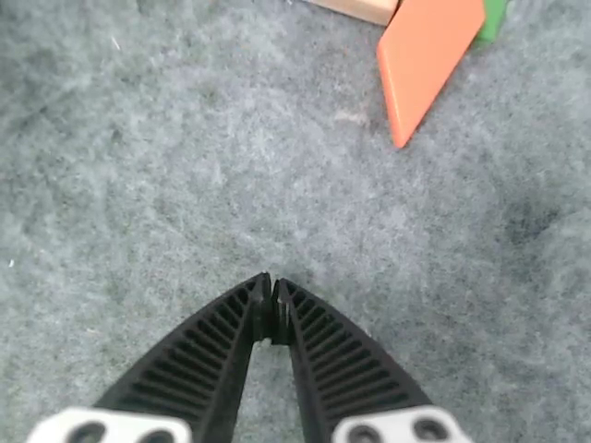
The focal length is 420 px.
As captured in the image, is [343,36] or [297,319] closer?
[297,319]

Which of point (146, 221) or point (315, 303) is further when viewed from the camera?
point (146, 221)

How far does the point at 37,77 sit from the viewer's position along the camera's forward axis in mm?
157

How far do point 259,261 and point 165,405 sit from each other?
0.269 feet

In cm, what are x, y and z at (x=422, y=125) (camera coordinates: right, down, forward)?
(4.7, -3.8, 16.5)

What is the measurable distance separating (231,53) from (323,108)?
41 millimetres

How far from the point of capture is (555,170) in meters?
0.17

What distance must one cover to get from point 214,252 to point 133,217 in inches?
1.30

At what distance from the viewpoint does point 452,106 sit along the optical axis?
16.7 centimetres

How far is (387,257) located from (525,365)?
69 mm

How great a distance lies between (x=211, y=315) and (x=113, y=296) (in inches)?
2.60

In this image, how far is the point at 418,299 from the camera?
0.16m

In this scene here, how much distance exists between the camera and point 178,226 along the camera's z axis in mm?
158

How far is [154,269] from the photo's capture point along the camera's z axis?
0.514 ft

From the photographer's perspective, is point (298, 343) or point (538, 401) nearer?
point (298, 343)

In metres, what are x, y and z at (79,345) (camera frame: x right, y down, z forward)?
(-0.082, 0.045, 0.153)

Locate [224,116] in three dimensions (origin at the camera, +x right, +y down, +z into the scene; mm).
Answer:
(-31, -41, 161)

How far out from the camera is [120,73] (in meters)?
0.16

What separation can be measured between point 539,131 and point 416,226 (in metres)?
0.06

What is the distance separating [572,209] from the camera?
0.17 metres

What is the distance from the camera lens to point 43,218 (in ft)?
0.51
